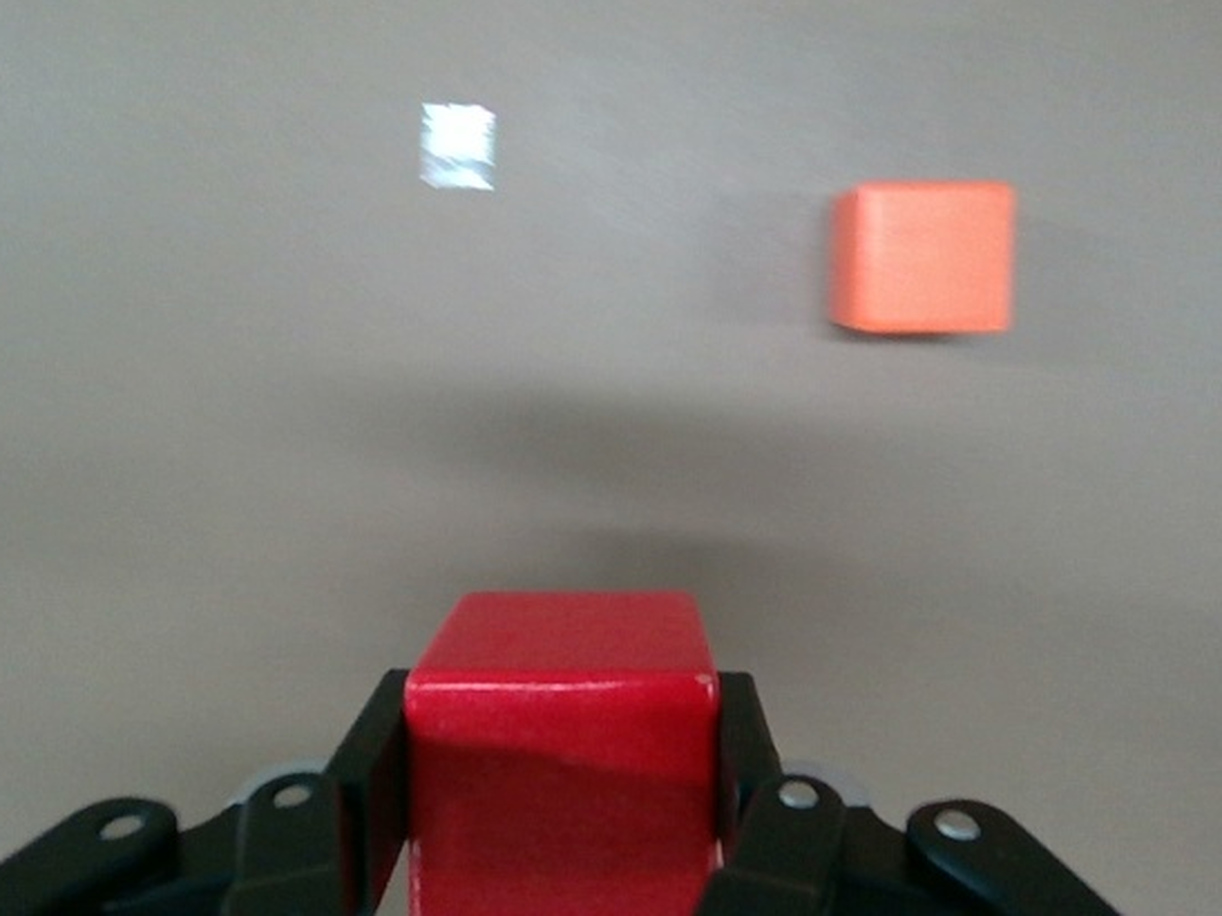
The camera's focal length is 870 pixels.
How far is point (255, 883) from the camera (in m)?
0.090
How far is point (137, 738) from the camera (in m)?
0.373
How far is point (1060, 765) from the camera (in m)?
0.359
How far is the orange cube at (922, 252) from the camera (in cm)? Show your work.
Physical size ~ 4.9 cm
Edge pixels: (922, 182), (922, 331)
Apparent size = 331 - 182 = 149 px
Distance = focal length * physical size / apparent size = 870 * 4.9 / 149 = 28.6 cm
